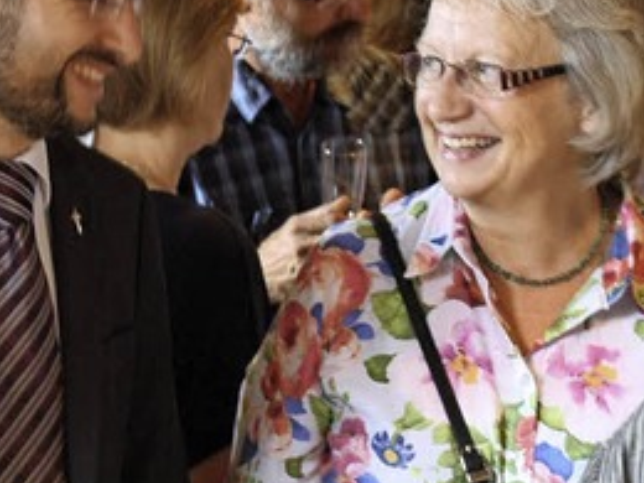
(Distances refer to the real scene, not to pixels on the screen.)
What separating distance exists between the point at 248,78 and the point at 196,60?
1.32 metres

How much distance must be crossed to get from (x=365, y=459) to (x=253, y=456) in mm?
145

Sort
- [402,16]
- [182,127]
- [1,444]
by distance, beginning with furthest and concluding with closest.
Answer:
[402,16], [182,127], [1,444]

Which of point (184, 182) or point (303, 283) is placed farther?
point (184, 182)

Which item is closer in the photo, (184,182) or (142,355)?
(142,355)

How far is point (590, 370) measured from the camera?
9.07ft

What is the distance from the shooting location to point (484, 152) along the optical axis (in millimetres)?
2795

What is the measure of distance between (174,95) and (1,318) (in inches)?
30.8

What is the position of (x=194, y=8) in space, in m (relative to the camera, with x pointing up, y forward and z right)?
(0.34, 3.19, -0.19)

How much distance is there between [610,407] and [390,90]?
2195 mm

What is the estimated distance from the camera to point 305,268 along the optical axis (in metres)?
2.83

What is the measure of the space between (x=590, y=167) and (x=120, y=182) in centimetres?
62

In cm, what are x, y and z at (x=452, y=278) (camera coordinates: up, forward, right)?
(-5, 282, 17)

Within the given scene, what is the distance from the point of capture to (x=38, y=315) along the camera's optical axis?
2.53 metres

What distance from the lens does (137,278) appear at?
8.75 ft

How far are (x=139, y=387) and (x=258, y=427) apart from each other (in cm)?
21

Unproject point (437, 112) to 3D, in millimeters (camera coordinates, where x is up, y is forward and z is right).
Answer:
(164, 2778, 147)

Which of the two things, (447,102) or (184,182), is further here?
(184,182)

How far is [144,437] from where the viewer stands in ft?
8.68

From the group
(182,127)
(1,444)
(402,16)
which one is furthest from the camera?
(402,16)

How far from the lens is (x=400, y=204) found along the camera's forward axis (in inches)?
116

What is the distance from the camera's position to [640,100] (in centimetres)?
285

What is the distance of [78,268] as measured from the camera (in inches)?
102
